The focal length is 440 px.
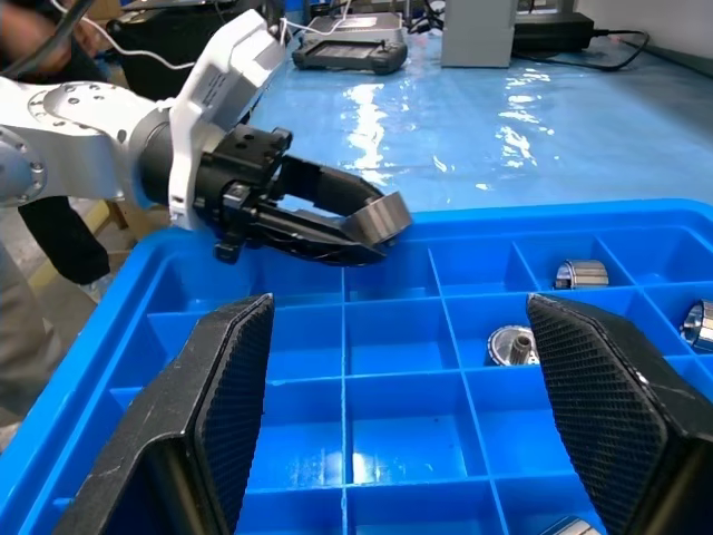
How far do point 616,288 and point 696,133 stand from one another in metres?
0.398

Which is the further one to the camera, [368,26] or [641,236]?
[368,26]

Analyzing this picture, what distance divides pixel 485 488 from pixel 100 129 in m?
0.246

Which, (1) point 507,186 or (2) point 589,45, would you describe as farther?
(2) point 589,45

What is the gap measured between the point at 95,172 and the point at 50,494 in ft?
0.530

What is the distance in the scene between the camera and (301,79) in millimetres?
738

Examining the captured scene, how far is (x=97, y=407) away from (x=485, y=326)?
0.605ft

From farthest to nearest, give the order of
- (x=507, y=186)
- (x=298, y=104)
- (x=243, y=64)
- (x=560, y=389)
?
(x=298, y=104)
(x=507, y=186)
(x=243, y=64)
(x=560, y=389)

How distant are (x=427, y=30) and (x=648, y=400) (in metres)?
1.073

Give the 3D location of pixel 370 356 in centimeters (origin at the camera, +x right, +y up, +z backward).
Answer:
(1.0, -4.7, -23.7)

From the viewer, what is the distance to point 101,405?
17.9 centimetres

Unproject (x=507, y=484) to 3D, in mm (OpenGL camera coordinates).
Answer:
(54, -75, -153)

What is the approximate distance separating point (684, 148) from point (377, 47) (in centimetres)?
49.1

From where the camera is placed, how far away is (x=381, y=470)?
191mm

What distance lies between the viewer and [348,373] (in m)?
0.220

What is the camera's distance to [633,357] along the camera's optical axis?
0.231ft

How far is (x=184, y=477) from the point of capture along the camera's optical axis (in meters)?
0.060

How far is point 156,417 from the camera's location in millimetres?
61

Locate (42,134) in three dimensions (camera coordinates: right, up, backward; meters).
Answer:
(-0.160, 0.070, -0.225)

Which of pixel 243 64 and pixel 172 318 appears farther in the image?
pixel 172 318

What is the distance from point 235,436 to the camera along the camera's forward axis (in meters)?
0.073

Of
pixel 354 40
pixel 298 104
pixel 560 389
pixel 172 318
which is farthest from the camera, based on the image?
pixel 354 40

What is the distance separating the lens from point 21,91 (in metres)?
0.237
